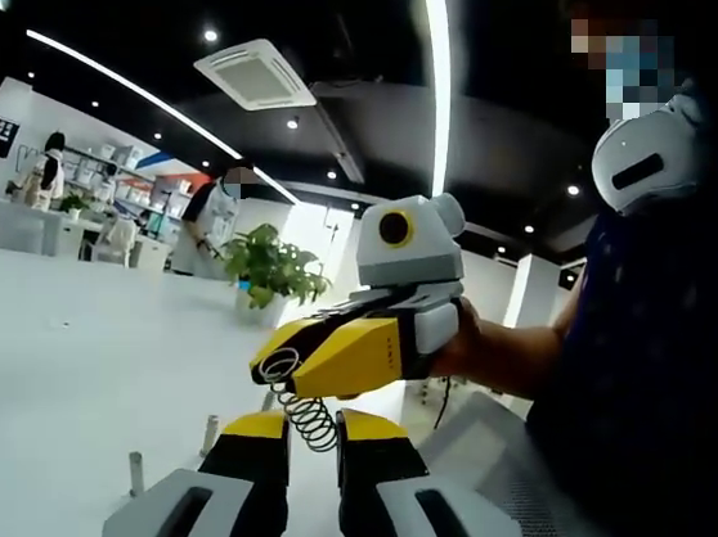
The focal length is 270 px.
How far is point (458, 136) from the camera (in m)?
2.614
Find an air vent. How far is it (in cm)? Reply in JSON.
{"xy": [252, 73], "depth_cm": 188.3}
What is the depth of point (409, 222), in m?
0.180
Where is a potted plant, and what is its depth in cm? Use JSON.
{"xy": [266, 266], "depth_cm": 87.1}
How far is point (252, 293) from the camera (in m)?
0.880
